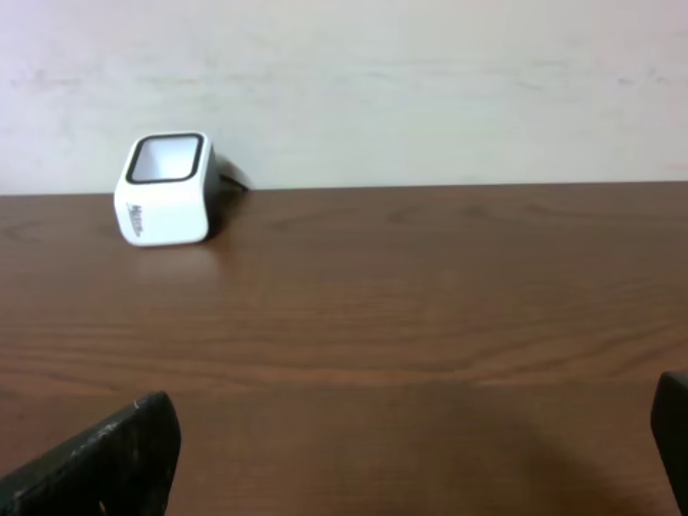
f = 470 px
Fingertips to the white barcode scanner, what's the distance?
44.9 cm
